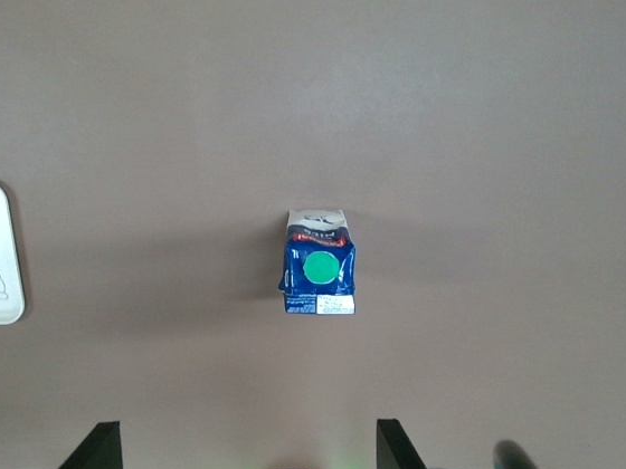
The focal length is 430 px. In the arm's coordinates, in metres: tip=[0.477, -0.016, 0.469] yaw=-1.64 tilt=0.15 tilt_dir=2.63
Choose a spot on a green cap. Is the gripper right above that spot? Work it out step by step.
Green cap: pixel (321, 267)
Where the gripper would land: (281, 257)
Gap right in the image ≈ 0.039 m
Gap up in the image ≈ -0.005 m
Image right, in the arm's axes = (cos(yaw), sin(yaw)) = (cos(-1.64), sin(-1.64)) = (-0.069, -0.998)
Image up, in the arm's axes = (-sin(yaw), cos(yaw)) = (0.998, -0.069)
Move = gap right × image right + gap up × image up = 0.039 × (-0.069, -0.998) + (-0.005) × (0.998, -0.069) = (-0.008, -0.039) m
Target = tip + move = (0.477, -0.016) + (-0.008, -0.039) = (0.469, -0.055) m
Length of the move = √((-0.008)² + (-0.039)²) = 0.040 m
Lined up (within 0.02 m)? 0.040 ≥ 0.02, so no
